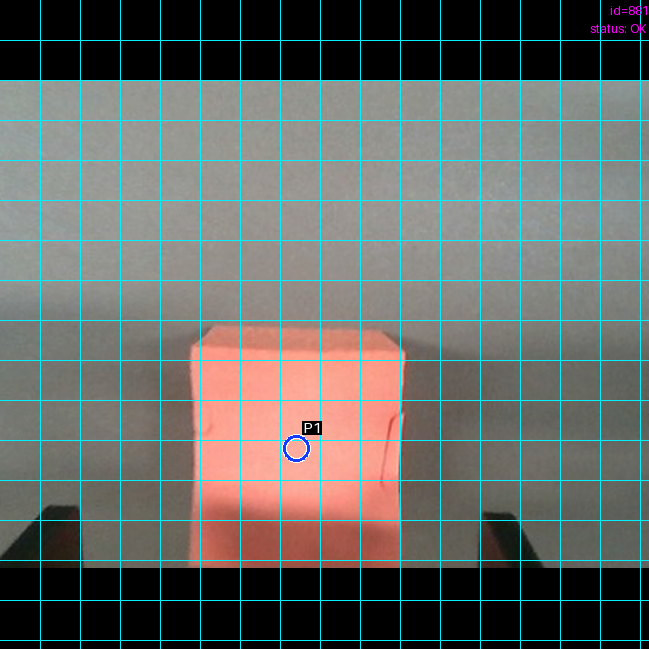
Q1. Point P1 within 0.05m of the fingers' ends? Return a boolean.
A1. True

